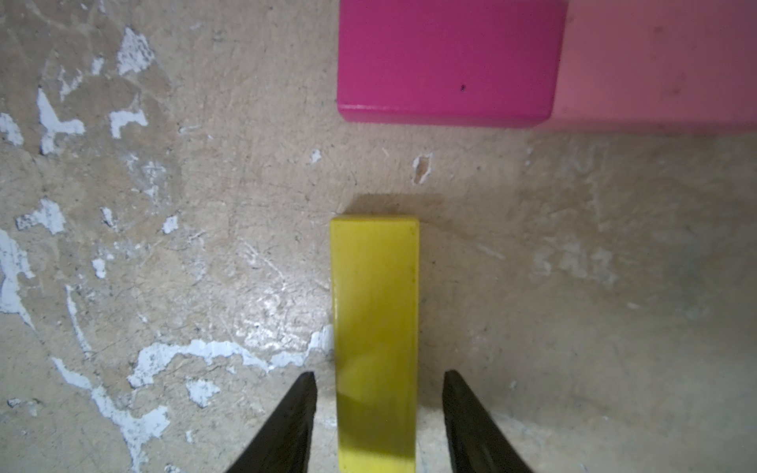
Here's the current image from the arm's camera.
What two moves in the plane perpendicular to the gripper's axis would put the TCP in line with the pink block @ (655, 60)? Right by 0.072 m, up by 0.095 m
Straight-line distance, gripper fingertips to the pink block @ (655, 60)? About 0.121 m
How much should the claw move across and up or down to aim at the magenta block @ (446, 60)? Right by 0.019 m, up by 0.095 m
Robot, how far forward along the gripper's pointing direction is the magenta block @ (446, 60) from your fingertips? About 0.023 m
